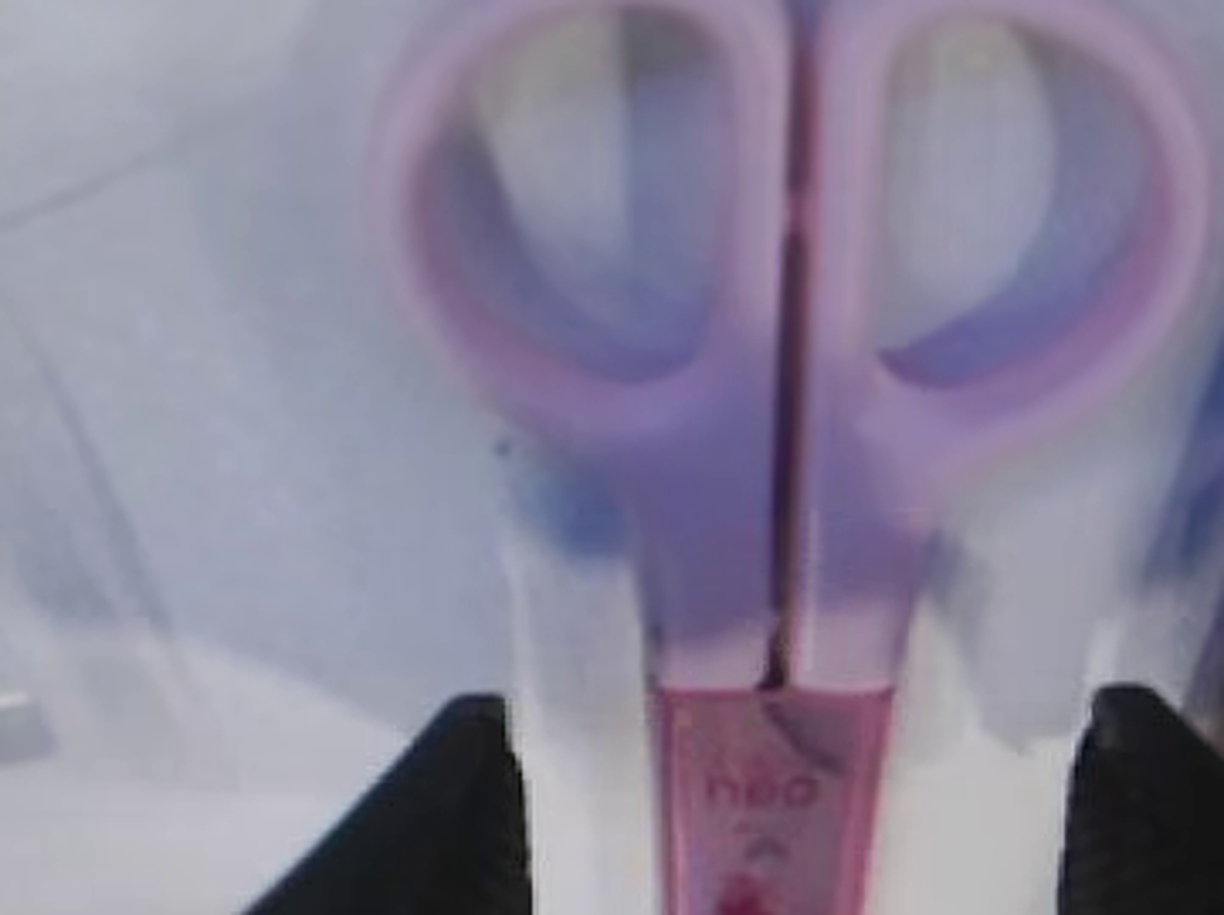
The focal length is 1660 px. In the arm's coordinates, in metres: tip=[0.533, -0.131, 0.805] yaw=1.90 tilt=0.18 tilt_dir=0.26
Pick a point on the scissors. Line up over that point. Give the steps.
Scissors: pixel (781, 462)
Spot straight below the gripper: (790, 716)
Offset right in the image ≈ 0.000 m
Offset up in the image ≈ 0.021 m
Image right, in the arm's axes = (cos(yaw), sin(yaw)) = (cos(1.90), sin(1.90)) = (-0.323, 0.946)
Image up, in the arm's axes = (-sin(yaw), cos(yaw)) = (-0.946, -0.323)
Move = offset right * image right + offset up * image up = 0.000 * (-0.323, 0.946) + 0.021 * (-0.946, -0.323) = (-0.020, -0.007) m
New position = tip + move = (0.533, -0.131) + (-0.020, -0.007) = (0.513, -0.138) m
Distance to move = sqrt((-0.020)^2 + (-0.007)^2) = 0.021 m
Lined up before the move (within 0.02 m)? 0.021 >= 0.02, so no
